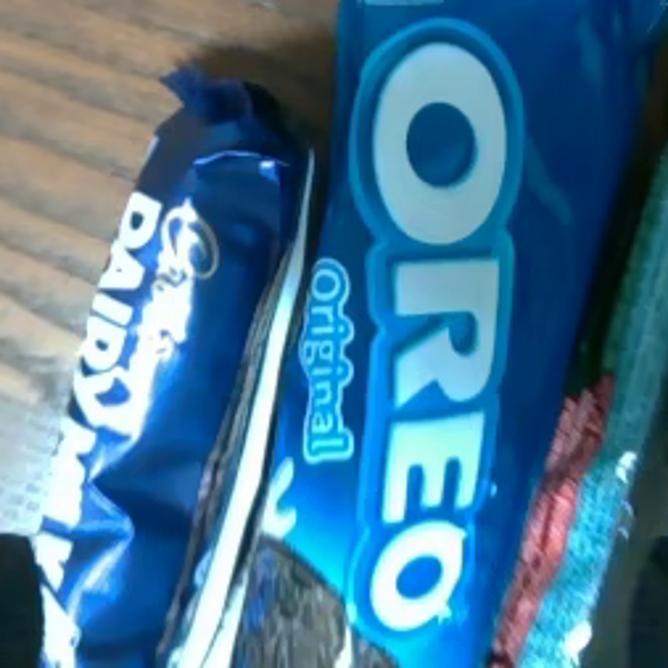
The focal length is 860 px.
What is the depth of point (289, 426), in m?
0.136
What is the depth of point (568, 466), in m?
0.133
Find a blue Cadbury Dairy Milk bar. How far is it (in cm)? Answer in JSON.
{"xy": [154, 431], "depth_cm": 14.9}
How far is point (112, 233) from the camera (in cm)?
17.0
